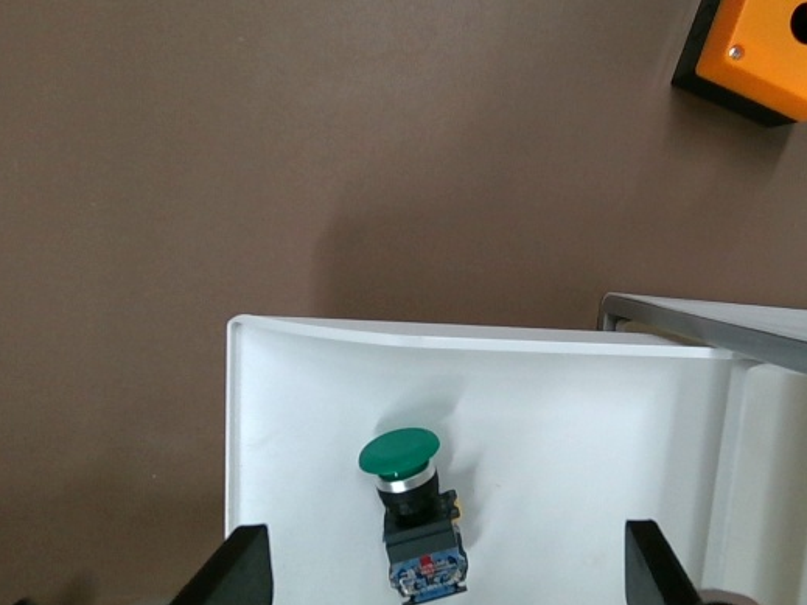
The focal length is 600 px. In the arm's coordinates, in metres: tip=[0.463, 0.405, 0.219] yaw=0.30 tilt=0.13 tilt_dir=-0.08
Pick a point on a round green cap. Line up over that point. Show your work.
Round green cap: at (395, 454)
Spot straight below the gripper: (428, 385)
Error right in the image ≈ -0.017 m
Error up in the image ≈ -0.026 m
Image right, in the arm's axes = (cos(yaw), sin(yaw)) = (cos(0.30), sin(0.30)) = (0.955, 0.296)
Image up, in the arm's axes = (-sin(yaw), cos(yaw)) = (-0.296, 0.955)
Move = error right * image right + error up * image up = -0.017 * (0.955, 0.296) + (-0.026) * (-0.296, 0.955) = (-0.009, -0.030) m
Target = tip + move = (0.463, 0.405) + (-0.009, -0.030) = (0.454, 0.375) m
Distance to move = sqrt((-0.009)^2 + (-0.030)^2) = 0.031 m
Lined up before moving (within 0.02 m)? 0.031 >= 0.02, so no
